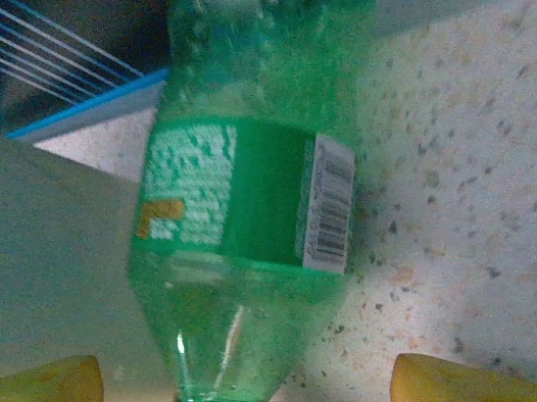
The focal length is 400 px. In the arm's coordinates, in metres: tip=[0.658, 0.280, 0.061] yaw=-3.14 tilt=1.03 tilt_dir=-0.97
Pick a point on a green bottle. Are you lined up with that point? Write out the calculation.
Green bottle: at (249, 203)
Going straight down, the gripper lands at: (257, 375)
Offset right in the image ~ 0.013 m
Offset up in the image ~ 0.036 m
Image right, in the arm's axes = (cos(yaw), sin(yaw)) = (cos(-3.14), sin(-3.14)) = (-1.000, -0.002)
Image up, in the arm's axes = (-sin(yaw), cos(yaw)) = (0.002, -1.000)
Move = offset right * image right + offset up * image up = 0.013 * (-1.000, -0.002) + 0.036 * (0.002, -1.000) = (-0.013, -0.036) m
Goal = tip + move = (0.658, 0.280) + (-0.013, -0.036) = (0.645, 0.244) m
Length of the move = sqrt((-0.013)**2 + (-0.036)**2) = 0.038 m
Lined up (within 0.02 m)? 0.038 >= 0.02, so no
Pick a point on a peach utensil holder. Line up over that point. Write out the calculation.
Peach utensil holder: at (4, 254)
Going straight down, the gripper lands at: (257, 375)
Offset right in the image ~ -0.053 m
Offset up in the image ~ 0.031 m
Image right, in the arm's axes = (cos(yaw), sin(yaw)) = (cos(-3.14), sin(-3.14)) = (-1.000, -0.002)
Image up, in the arm's axes = (-sin(yaw), cos(yaw)) = (0.002, -1.000)
Move = offset right * image right + offset up * image up = -0.053 * (-1.000, -0.002) + 0.031 * (0.002, -1.000) = (0.053, -0.031) m
Goal = tip + move = (0.658, 0.280) + (0.053, -0.031) = (0.711, 0.249) m
Length of the move = sqrt(0.053**2 + (-0.031)**2) = 0.061 m
Lined up to begin with (within 0.02 m)? 0.061 >= 0.02, so no
